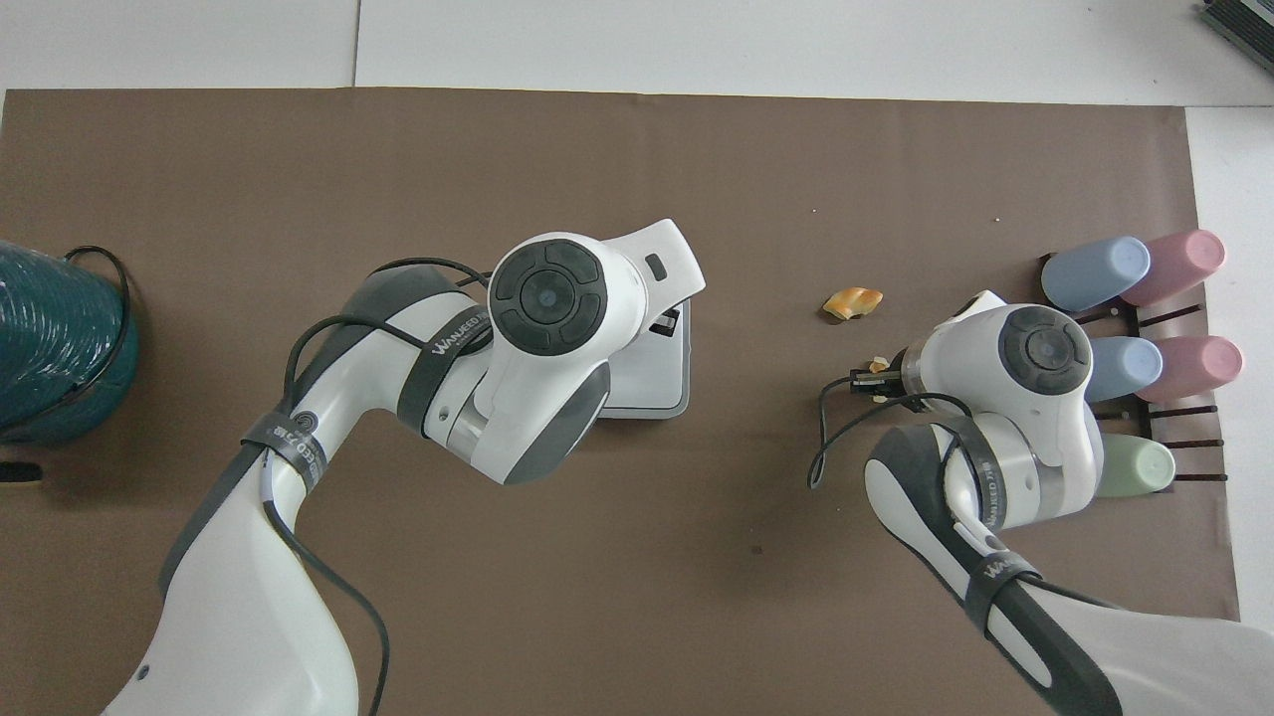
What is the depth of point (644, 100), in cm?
93.2
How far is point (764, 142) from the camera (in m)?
0.926
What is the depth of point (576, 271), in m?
0.409
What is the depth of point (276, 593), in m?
0.353
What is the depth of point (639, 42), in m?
0.942
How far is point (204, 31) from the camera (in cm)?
94.1
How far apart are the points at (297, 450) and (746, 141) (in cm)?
71.8
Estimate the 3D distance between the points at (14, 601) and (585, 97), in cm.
94.3
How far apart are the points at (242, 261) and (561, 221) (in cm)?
41.9
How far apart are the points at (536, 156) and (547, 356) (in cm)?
58.5
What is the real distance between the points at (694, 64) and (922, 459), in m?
0.647
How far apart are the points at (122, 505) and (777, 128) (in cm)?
96.9
